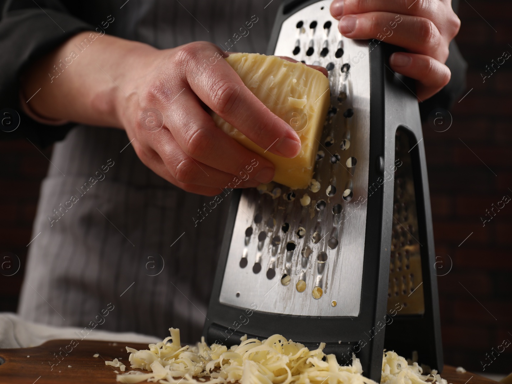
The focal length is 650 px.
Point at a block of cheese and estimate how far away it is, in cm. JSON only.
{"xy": [287, 104], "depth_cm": 37.5}
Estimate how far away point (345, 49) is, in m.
0.41
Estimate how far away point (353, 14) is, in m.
0.39
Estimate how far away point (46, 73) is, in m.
0.52
